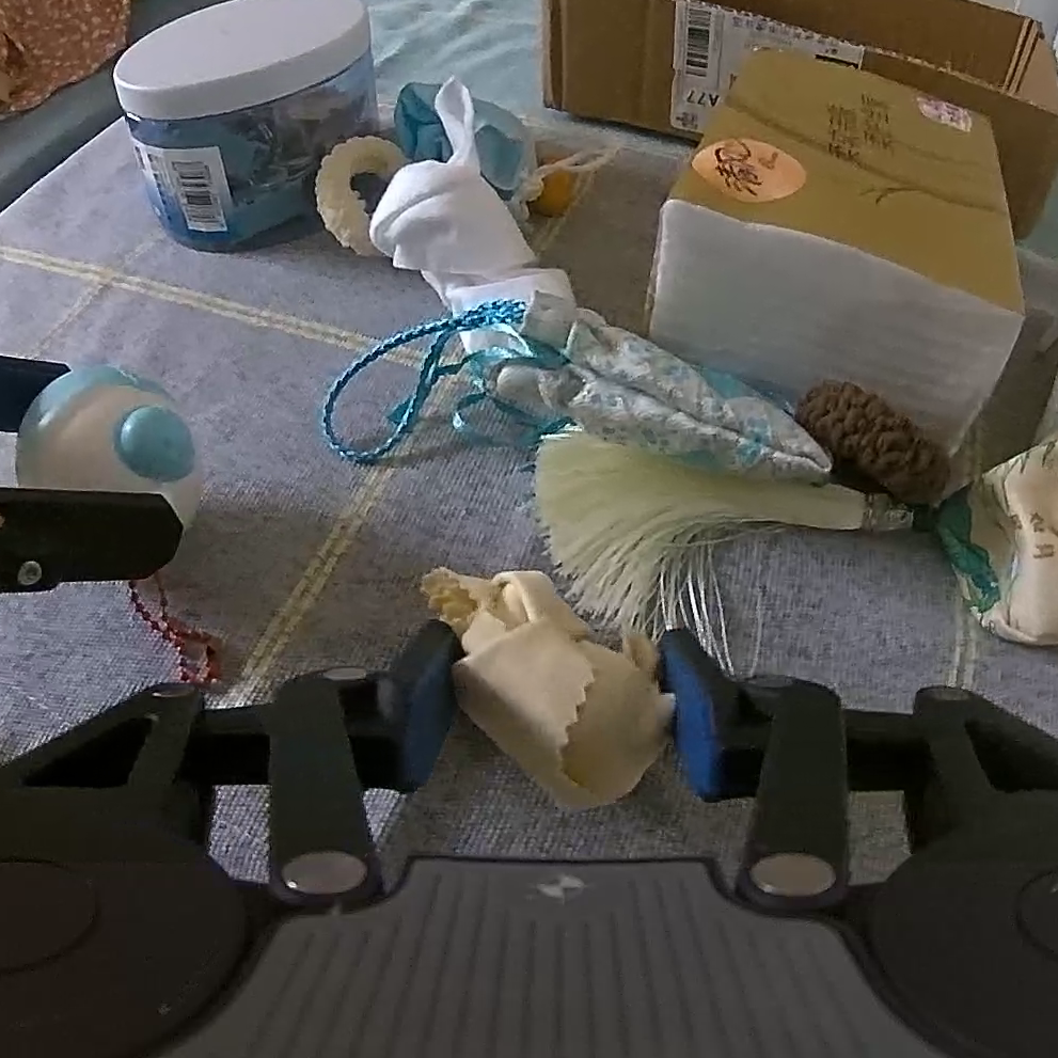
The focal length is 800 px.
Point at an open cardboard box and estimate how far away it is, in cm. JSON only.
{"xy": [803, 37], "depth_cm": 26.1}
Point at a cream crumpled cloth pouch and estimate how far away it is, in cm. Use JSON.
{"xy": [557, 689], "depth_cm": 12.0}
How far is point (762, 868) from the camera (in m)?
0.06
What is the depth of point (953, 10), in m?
0.33
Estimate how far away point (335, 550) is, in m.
0.19
